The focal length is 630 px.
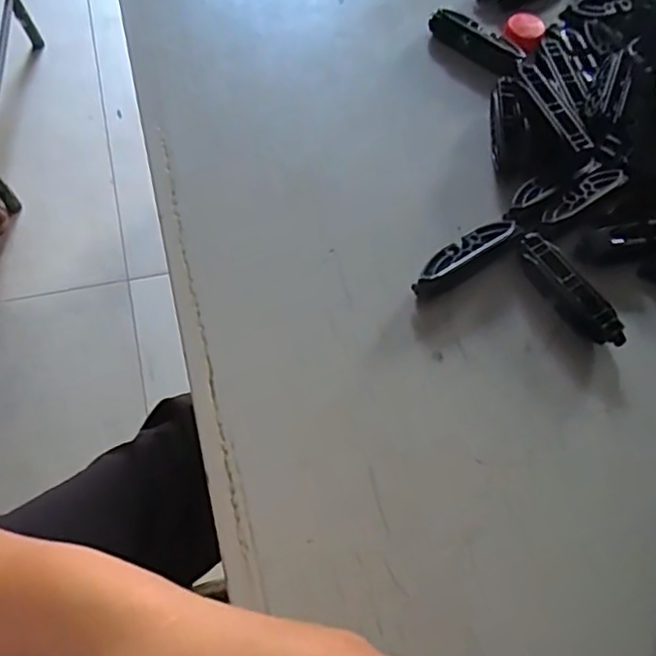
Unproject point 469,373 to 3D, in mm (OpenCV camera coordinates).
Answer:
(79, 26, 353)

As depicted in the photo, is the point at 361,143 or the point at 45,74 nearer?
the point at 361,143

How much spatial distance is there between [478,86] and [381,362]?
0.230 meters

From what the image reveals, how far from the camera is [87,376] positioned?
0.954m

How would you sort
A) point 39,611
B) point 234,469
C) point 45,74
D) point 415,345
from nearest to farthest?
point 39,611 → point 234,469 → point 415,345 → point 45,74

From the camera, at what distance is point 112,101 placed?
1.168m

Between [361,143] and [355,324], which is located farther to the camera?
[361,143]

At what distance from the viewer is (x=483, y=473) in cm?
32.7

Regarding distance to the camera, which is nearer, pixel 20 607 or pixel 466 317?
pixel 20 607

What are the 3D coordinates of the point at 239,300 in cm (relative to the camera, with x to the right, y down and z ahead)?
(-5.1, -1.6, 36.3)

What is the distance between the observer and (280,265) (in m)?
0.374

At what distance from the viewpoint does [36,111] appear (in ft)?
3.826

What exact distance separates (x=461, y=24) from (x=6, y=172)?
90.0cm

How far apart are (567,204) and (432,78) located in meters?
0.142

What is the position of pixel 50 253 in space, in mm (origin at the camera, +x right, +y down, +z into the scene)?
(-450, -122, 1030)

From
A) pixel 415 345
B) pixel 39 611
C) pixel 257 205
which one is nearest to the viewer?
pixel 39 611

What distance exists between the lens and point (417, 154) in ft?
1.407

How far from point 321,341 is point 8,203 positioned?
870 millimetres

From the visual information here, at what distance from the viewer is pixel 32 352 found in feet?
3.077

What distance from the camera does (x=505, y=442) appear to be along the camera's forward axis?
337 mm

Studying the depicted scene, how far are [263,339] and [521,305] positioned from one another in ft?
0.497

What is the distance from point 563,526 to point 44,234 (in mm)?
963

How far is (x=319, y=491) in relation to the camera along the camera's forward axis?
31.4 centimetres
